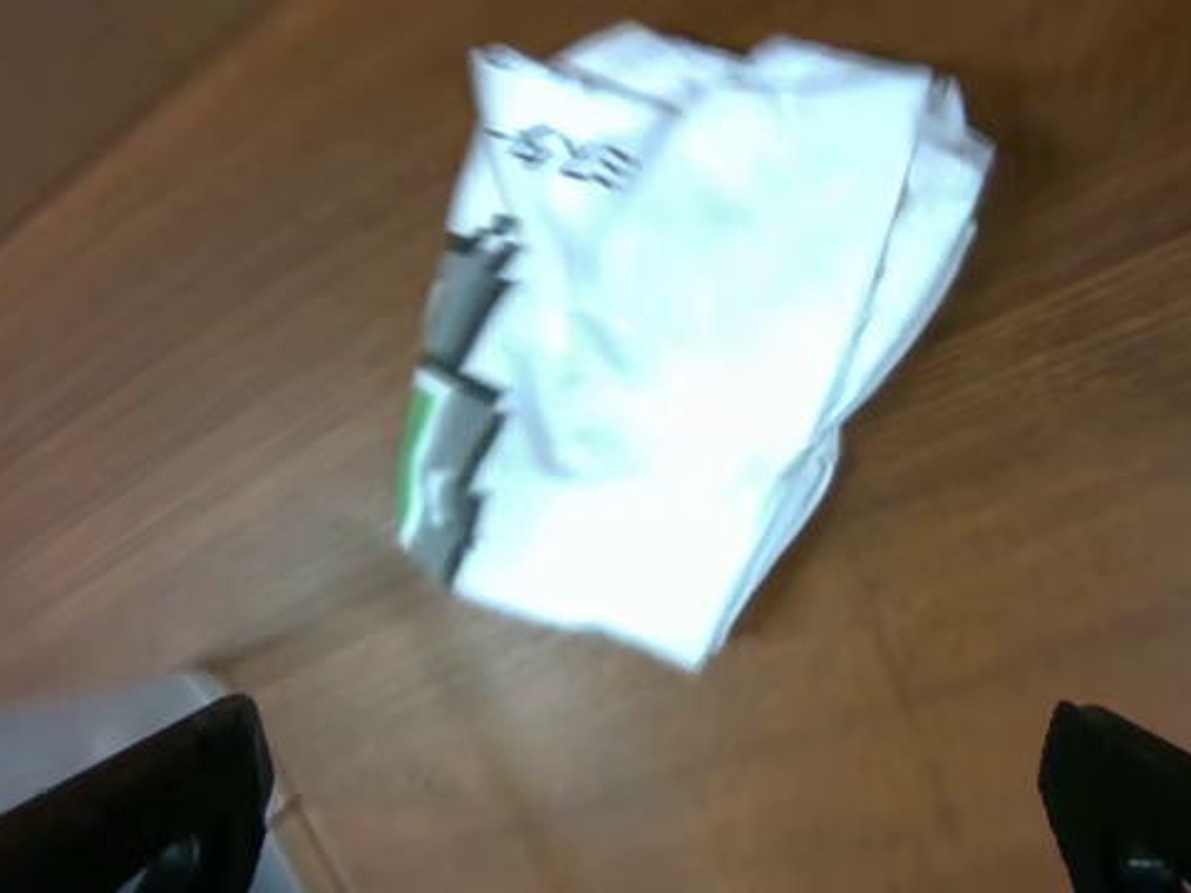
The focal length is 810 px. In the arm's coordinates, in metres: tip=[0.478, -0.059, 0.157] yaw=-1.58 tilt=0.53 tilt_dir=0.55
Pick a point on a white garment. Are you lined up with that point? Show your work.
White garment: at (713, 209)
Where the gripper would land: (833, 562)
Gap right in the picture ≈ -0.030 m
Gap up in the picture ≈ 0.103 m
Picture right, in the arm's axes = (cos(yaw), sin(yaw)) = (cos(-1.58), sin(-1.58)) = (-0.009, -1.000)
Picture up, in the arm's axes = (-sin(yaw), cos(yaw)) = (1.000, -0.009)
Move = gap right * picture right + gap up * picture up = -0.030 * (-0.009, -1.000) + 0.103 * (1.000, -0.009) = (0.103, 0.029) m
New position = tip + move = (0.478, -0.059) + (0.103, 0.029) = (0.581, -0.030) m
Length of the move = sqrt(0.103^2 + 0.029^2) = 0.107 m
Lined up (within 0.02 m)? 0.107 >= 0.02, so no
